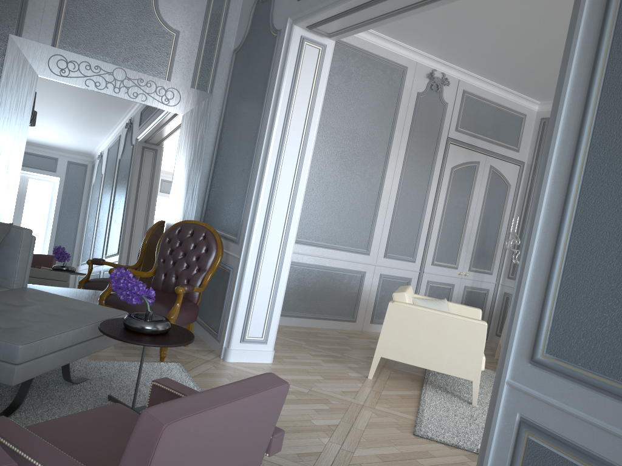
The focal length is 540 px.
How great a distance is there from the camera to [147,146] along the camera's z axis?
394cm

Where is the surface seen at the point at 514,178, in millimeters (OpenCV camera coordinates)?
(2287, -506, 6063)

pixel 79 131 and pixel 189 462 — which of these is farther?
pixel 79 131

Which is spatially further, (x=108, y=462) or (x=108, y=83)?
(x=108, y=83)

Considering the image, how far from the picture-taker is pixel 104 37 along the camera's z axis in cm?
380

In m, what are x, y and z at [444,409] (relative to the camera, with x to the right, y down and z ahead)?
(0.83, 1.15, 3.33)

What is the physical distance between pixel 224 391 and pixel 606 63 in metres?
1.37

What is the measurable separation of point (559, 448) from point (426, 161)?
13.6 feet

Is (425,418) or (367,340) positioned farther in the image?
(367,340)

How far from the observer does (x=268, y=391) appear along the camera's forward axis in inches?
50.3

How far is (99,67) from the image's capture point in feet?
12.3

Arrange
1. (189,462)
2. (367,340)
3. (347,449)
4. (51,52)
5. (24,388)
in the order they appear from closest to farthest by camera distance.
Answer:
(189,462)
(24,388)
(347,449)
(51,52)
(367,340)

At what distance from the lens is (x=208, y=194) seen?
4.22 m

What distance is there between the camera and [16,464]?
78 centimetres

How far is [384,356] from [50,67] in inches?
117

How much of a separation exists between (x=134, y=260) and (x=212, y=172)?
898mm

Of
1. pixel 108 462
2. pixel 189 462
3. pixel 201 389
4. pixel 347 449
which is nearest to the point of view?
pixel 189 462

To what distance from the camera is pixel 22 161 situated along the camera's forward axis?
3.52 meters

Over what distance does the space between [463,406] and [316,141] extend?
2.48 meters

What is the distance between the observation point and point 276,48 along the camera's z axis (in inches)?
139

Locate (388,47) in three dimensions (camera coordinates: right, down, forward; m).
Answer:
(0.72, -1.63, 4.99)

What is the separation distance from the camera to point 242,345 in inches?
138

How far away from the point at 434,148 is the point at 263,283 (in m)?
2.72
